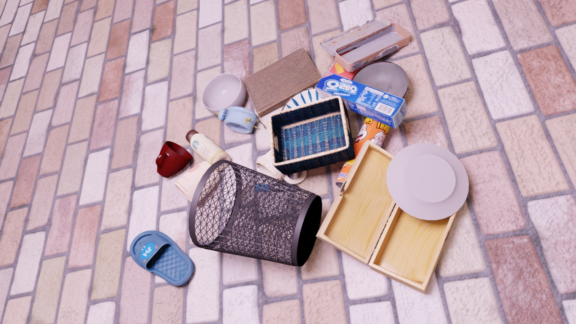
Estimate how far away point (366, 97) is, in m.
0.965
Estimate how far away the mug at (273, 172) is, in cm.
107.0
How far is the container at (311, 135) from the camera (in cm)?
98.5
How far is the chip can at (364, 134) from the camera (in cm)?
99.5
